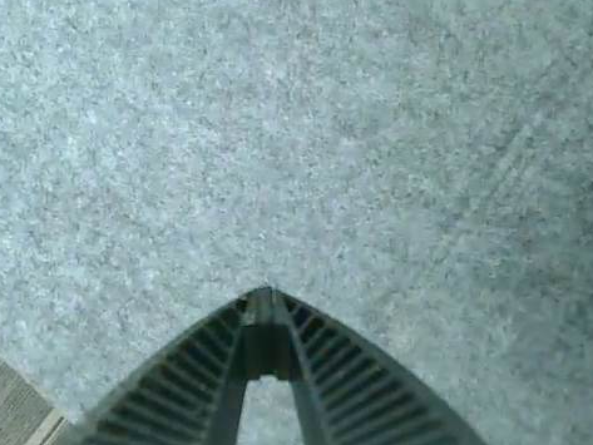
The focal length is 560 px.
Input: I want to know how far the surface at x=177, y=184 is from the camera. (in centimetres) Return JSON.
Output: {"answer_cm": 27.4}
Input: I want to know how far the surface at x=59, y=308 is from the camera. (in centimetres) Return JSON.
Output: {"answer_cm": 28.3}
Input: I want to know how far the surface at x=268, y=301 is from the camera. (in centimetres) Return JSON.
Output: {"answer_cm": 12.7}
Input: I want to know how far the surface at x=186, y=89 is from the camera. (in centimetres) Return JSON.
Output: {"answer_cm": 27.5}
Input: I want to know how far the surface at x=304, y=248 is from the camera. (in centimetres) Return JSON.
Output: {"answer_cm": 26.3}
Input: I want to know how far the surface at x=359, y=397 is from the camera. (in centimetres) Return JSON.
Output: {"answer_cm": 9.5}
